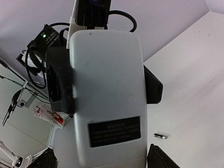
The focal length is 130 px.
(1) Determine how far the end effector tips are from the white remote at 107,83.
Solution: 58 mm
